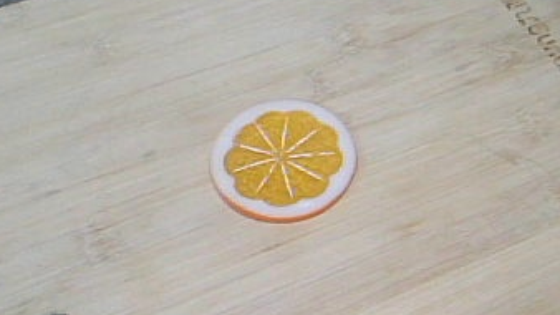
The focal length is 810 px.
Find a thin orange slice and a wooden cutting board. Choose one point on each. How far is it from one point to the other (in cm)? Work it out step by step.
Thin orange slice: pixel (285, 156), depth ≈ 31.8 cm
Wooden cutting board: pixel (32, 140), depth ≈ 32.3 cm
Gap across the image ≈ 10.1 cm
Depth gap = 32.3 - 31.8 = 0.5 cm
Total distance = √(gap across the image² + depth gap²) = √(10.1² + 0.5²) = 10.1 cm
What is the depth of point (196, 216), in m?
0.31
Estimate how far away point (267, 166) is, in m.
0.32
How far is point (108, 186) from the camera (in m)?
0.31
